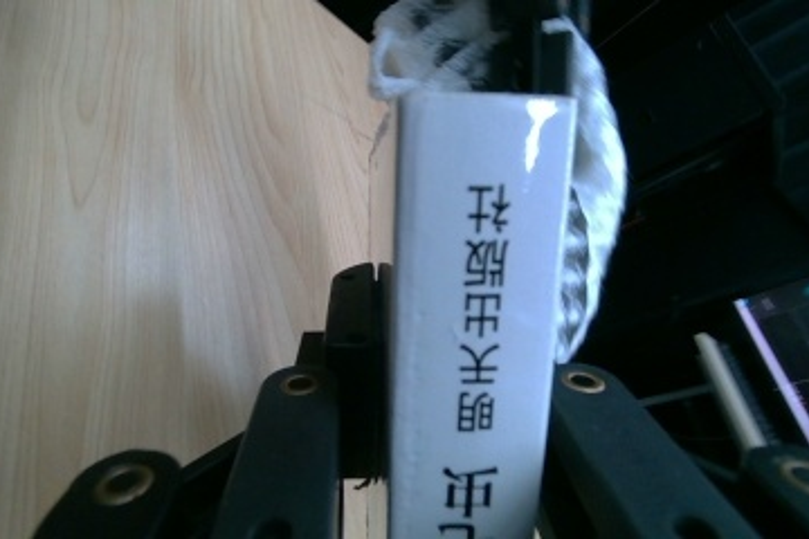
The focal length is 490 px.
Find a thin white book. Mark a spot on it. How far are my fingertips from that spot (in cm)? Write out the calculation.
Where the fingertips would meet: at (411, 297), depth ~ 11.2 cm
Thin white book: at (484, 144), depth ~ 5.2 cm
Ahead = object depth - fingertip depth = 5.2 - 11.2 = -6.0 cm
Right of the fingertips ~ 0.3 cm
Down from the fingertips ~ -2.0 cm
Total distance = sqrt(ahead**2 + right**2 + down**2) = sqrt((-6.0)**2 + 0.3**2 + (-2.0)**2) = 6.3 cm
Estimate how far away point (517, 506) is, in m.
0.062
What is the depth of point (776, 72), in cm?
168.3
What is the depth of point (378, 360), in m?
0.077
